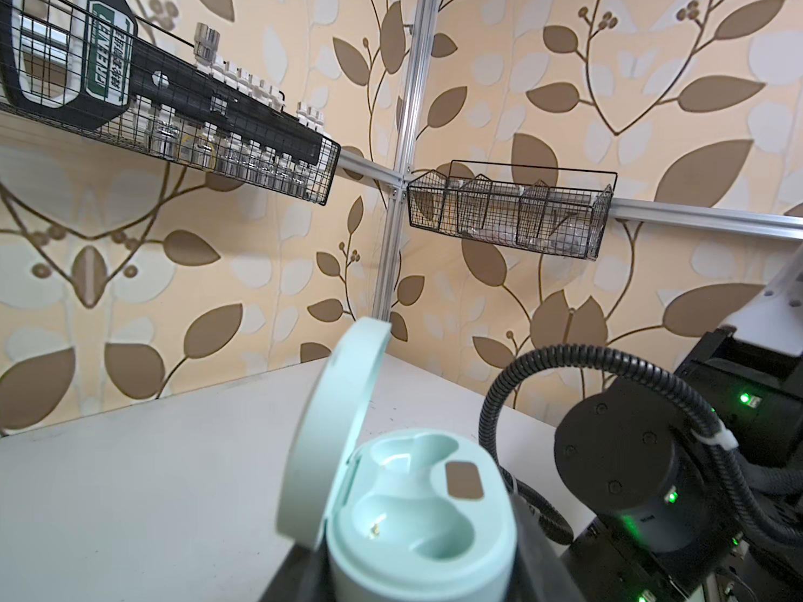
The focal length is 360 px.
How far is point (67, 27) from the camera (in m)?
0.302
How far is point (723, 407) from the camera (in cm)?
21.2
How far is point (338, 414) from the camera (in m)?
0.070
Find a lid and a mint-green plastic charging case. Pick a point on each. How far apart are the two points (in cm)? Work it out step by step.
Lid: pixel (338, 401), depth ~ 7.0 cm
Mint-green plastic charging case: pixel (436, 543), depth ~ 7.2 cm
Difference across the image ~ 3.3 cm
Depth difference = 7.2 - 7.0 = 0.2 cm
Distance = sqrt(difference across the image**2 + depth difference**2) = sqrt(3.3**2 + 0.2**2) = 3.3 cm
